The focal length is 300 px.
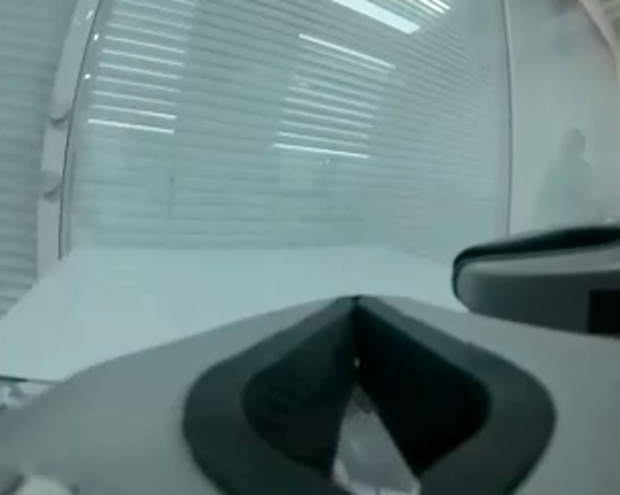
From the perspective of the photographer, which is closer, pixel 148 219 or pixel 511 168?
pixel 148 219

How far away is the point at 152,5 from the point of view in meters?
0.359

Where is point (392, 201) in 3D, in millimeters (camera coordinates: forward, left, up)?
(681, -190, 101)

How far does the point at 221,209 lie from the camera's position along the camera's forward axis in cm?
49.9

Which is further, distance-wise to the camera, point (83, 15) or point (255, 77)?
point (255, 77)

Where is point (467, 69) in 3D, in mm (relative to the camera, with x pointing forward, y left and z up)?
(744, -487, 519)

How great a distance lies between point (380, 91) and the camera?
1.995ft

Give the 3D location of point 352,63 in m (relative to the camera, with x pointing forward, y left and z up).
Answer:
(0.558, -0.088, 0.385)

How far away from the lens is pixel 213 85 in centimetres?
44.3

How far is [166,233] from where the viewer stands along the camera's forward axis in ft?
1.529

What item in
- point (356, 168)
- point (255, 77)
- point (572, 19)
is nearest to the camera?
point (255, 77)

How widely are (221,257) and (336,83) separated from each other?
39.9 cm

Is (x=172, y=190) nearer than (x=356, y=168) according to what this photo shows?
Yes

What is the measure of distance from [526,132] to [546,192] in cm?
32.5

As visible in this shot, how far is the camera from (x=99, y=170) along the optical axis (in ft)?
1.305

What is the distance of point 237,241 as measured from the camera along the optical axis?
20.69 inches

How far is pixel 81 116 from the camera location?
14.33 inches

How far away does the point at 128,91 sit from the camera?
0.385 m

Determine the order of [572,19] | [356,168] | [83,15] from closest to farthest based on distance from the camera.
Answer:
[83,15], [356,168], [572,19]

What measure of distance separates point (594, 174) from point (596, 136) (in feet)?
0.917

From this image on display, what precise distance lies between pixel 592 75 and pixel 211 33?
97.03 inches

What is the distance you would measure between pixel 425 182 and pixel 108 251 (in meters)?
0.681

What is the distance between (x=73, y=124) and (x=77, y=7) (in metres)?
0.177
